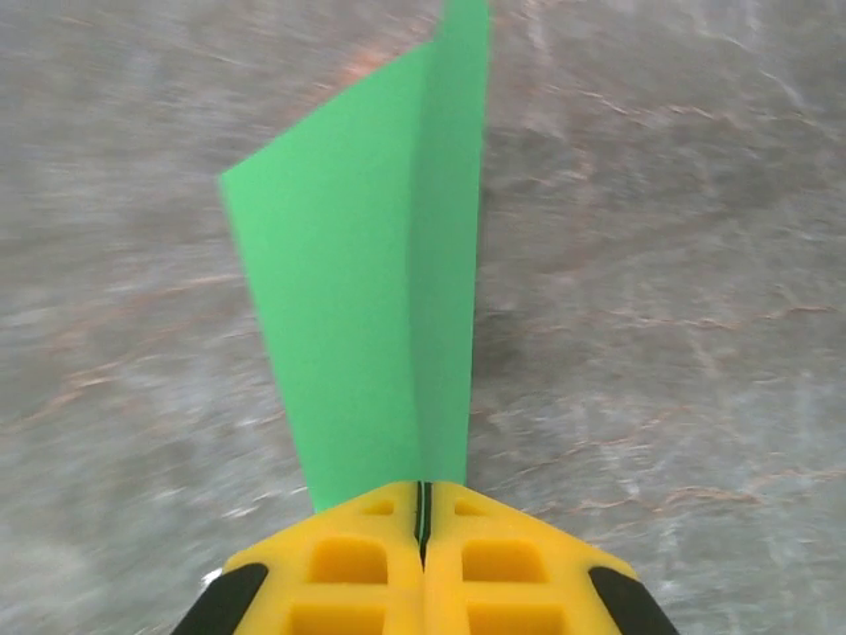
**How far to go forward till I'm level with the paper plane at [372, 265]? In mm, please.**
102 mm

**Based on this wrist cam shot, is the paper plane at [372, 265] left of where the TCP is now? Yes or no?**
yes

